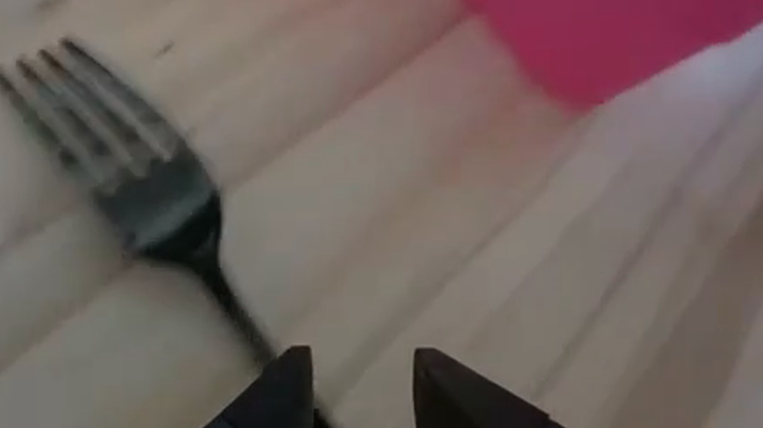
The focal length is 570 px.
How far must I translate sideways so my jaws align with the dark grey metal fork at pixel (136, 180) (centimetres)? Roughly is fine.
5 to the left

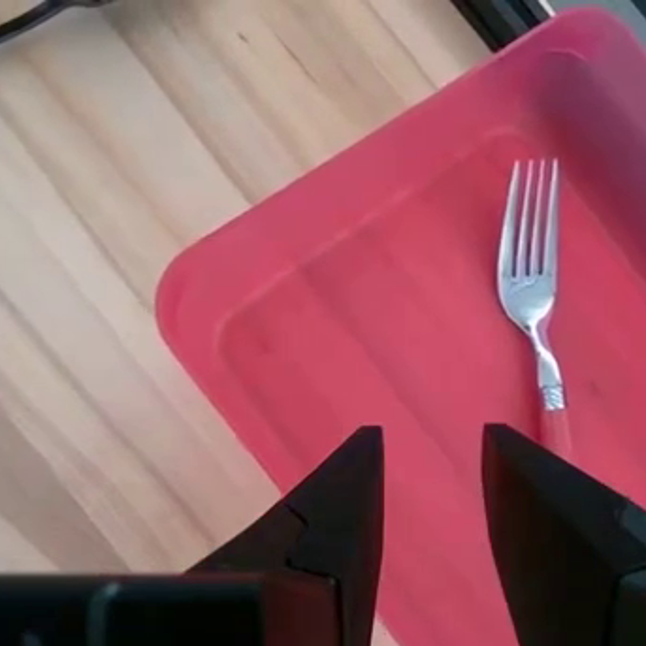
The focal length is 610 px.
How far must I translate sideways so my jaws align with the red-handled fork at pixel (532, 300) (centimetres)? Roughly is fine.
5 to the right

